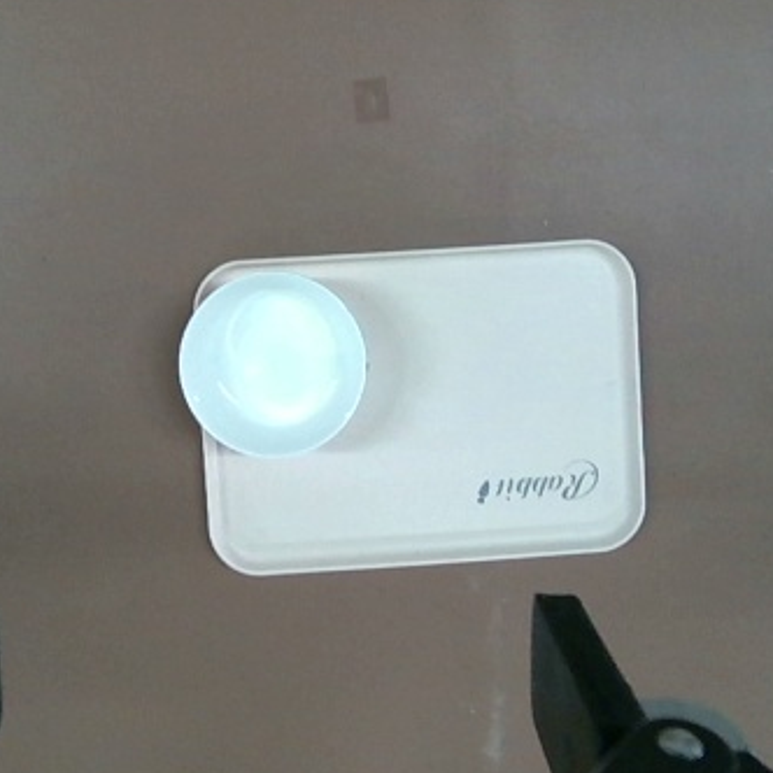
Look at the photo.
how far forward must the claw go to be level with the white bowl @ (275,345)
Tell me briefly.
=> 44.4 cm in the pointing direction.
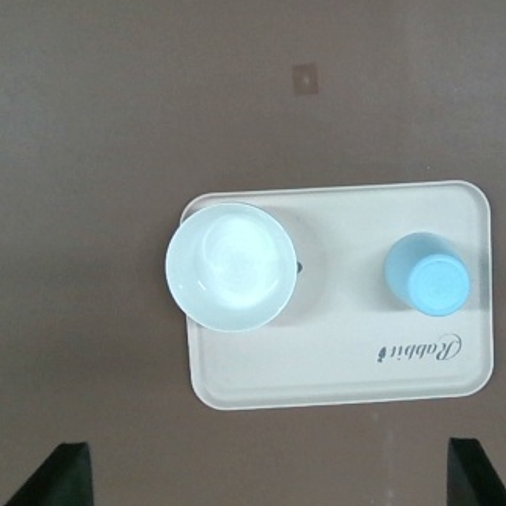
how far forward must the claw go to be level with the white bowl @ (232,267)
Tell me briefly.
=> 41.7 cm in the pointing direction.
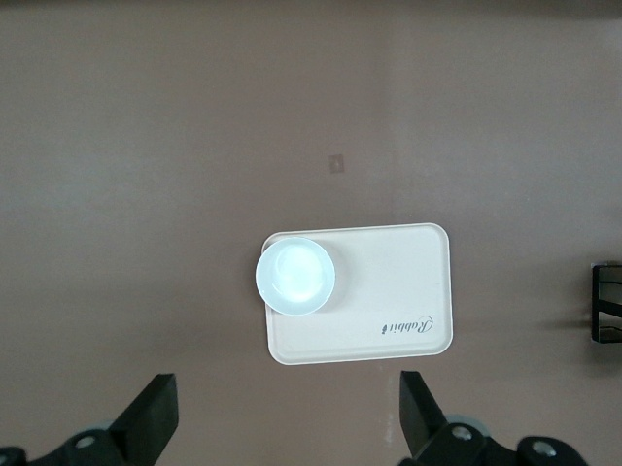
how far forward must the claw go to be level with the white bowl @ (294,274)
Tell me briefly.
=> 43.5 cm in the pointing direction.
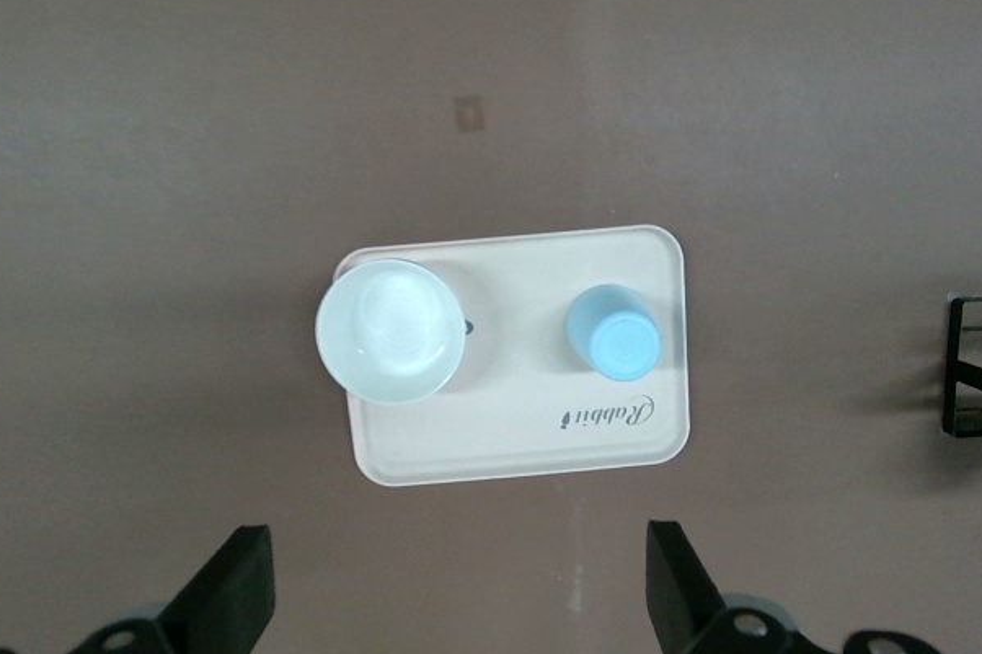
how far forward must the claw go to be level with the light blue cup @ (612,330)
Tell me briefly.
=> 32.1 cm in the pointing direction.
